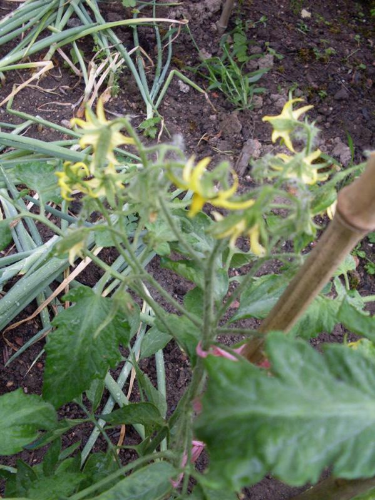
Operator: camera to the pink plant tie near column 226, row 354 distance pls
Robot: 43.3cm
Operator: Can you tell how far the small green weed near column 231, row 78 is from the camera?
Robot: 95.9cm
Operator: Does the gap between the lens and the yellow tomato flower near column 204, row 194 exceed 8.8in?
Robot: Yes
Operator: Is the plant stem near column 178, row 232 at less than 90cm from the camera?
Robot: Yes
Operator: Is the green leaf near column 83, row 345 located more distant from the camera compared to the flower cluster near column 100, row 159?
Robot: Yes
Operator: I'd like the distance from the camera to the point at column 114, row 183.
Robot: 40.4cm
